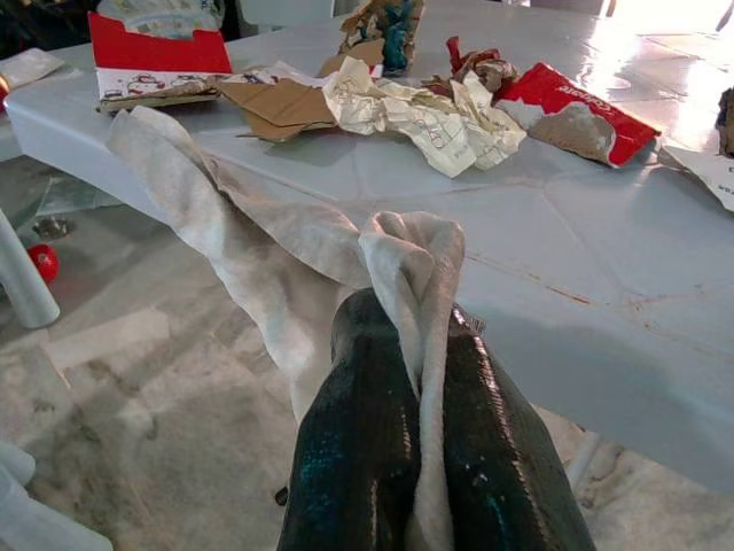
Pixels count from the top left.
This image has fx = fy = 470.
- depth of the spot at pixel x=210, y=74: 41.9 cm
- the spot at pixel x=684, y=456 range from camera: 18.1 cm
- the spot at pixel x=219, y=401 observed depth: 98.6 cm
